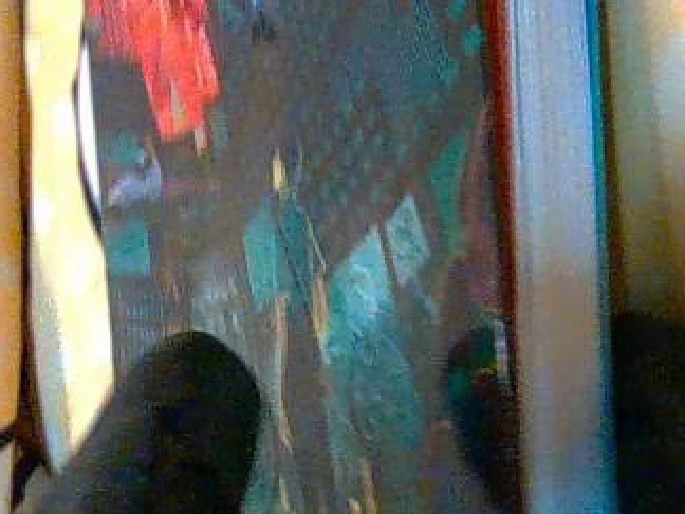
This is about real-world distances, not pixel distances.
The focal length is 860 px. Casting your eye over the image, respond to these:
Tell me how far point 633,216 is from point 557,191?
0.50 inches

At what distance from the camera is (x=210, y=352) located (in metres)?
0.104

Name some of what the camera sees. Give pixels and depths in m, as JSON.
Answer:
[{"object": "cover", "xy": [347, 123], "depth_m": 0.109}]

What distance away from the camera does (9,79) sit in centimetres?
28.0

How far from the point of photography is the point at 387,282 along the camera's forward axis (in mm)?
101

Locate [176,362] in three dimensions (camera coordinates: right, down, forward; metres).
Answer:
(-0.019, 0.012, 0.098)

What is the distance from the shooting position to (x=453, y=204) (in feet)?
0.284

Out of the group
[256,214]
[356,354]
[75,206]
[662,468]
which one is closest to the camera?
[662,468]

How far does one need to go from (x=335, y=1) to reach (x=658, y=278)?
0.052 m

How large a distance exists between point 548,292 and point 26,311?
0.764 feet

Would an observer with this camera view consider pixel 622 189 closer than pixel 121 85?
Yes

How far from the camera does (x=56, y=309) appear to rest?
26.0cm

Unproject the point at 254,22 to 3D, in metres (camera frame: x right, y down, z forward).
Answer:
(-0.013, -0.035, 0.133)

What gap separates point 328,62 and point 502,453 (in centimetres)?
5.7

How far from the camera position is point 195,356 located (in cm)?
10.1

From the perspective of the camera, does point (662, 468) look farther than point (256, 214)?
No

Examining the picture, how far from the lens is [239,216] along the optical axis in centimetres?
14.6

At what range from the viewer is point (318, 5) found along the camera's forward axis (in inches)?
4.45
